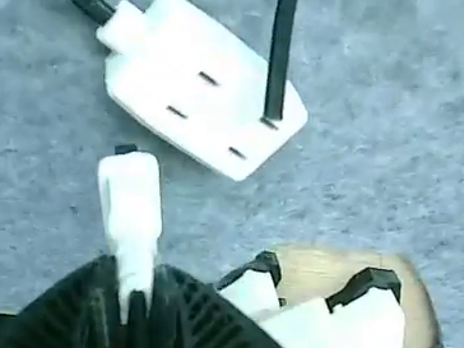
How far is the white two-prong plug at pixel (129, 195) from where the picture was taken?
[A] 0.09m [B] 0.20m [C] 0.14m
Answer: [C] 0.14m
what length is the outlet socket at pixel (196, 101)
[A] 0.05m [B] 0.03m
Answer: [A] 0.05m
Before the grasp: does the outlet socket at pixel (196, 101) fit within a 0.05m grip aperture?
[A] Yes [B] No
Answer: [A] Yes
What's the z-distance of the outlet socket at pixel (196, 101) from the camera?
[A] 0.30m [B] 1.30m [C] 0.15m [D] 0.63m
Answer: [C] 0.15m
